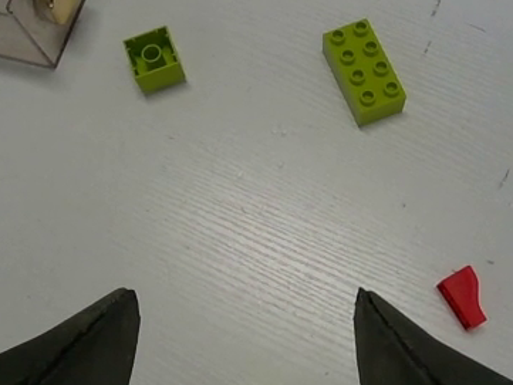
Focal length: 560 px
**Question:** If this photo were mirrored left-to-right, would the lime square lego at (152, 56) appear on the left or right of the lime-green brick at (358, 61)?
**Answer:** right

**Question:** Once the image is turned upside down by a half-turn rotation, is the lime square lego at (152, 56) on the right or left of the lime-green brick at (358, 61)?
**Answer:** right

